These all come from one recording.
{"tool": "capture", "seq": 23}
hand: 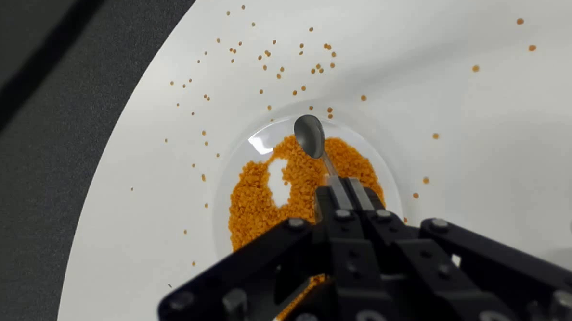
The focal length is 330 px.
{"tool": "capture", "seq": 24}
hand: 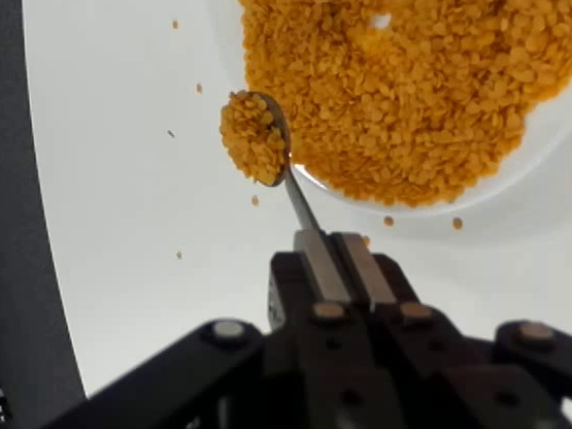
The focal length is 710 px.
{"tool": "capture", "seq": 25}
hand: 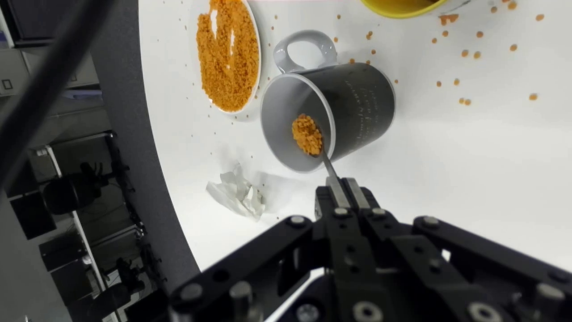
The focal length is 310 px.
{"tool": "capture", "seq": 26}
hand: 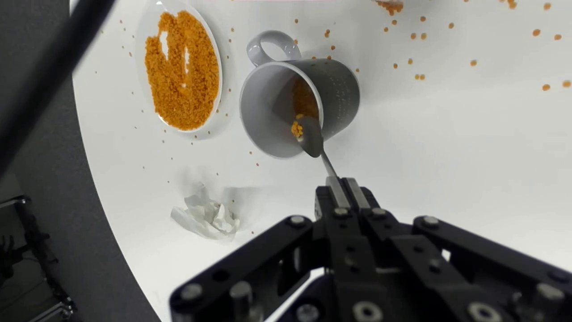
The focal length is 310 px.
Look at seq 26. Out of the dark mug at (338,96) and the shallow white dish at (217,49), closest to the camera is the dark mug.
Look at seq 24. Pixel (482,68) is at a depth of 23.4 cm.
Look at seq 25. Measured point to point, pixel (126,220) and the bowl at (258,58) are 492.0 cm apart.
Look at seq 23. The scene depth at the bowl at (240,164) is 33.6 cm.
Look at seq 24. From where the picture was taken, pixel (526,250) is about 25.3 cm away.
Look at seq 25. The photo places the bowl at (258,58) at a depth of 40.0 cm.
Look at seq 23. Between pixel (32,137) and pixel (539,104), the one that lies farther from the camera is pixel (32,137).
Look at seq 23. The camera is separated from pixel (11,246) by 219.3 cm.
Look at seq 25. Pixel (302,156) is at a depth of 29.2 cm.
